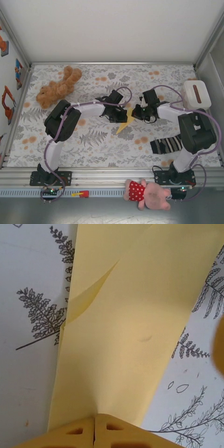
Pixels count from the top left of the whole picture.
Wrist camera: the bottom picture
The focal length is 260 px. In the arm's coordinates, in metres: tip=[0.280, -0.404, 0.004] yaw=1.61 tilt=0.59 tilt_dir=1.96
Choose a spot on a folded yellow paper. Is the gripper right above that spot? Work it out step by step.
Folded yellow paper: pixel (136, 313)
Where the gripper would land: (91, 427)
Gap right in the image ≈ 0.019 m
Gap up in the image ≈ 0.040 m
Image right, in the arm's axes = (cos(yaw), sin(yaw)) = (cos(1.61), sin(1.61)) = (-0.039, 0.999)
Image up, in the arm's axes = (-sin(yaw), cos(yaw)) = (-0.999, -0.039)
Move = gap right · image right + gap up · image up = 0.019 · (-0.039, 0.999) + 0.040 · (-0.999, -0.039) = (-0.041, 0.017) m
New position = tip + move = (0.280, -0.404) + (-0.041, 0.017) = (0.239, -0.387) m
Distance to move = √((-0.041)² + 0.017²) = 0.044 m
Lined up (within 0.02 m)? 0.044 ≥ 0.02, so no
